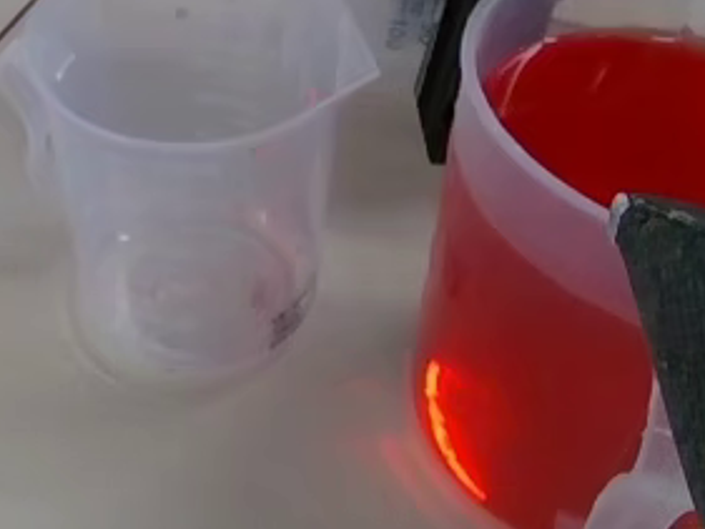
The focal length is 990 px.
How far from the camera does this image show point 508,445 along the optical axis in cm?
21.1

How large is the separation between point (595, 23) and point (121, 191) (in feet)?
0.349

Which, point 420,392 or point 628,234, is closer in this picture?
point 628,234

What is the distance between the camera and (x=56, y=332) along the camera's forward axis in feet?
0.840

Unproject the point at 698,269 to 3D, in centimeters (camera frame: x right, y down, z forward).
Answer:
(2.9, 0.0, 9.3)

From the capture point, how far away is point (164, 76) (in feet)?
0.785

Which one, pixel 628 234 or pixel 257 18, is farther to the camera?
pixel 257 18

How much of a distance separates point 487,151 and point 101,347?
0.125m

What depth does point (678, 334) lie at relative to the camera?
3.81 inches

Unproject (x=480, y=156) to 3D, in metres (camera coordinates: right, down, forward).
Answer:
(0.021, -0.019, 0.178)

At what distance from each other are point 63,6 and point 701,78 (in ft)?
0.461

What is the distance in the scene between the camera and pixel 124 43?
23.1 cm

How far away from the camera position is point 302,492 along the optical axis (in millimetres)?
238

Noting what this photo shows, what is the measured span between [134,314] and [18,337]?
0.036 m

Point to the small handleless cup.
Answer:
[184, 169]

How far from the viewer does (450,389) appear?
0.218 m

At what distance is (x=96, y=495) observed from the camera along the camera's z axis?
0.230 meters
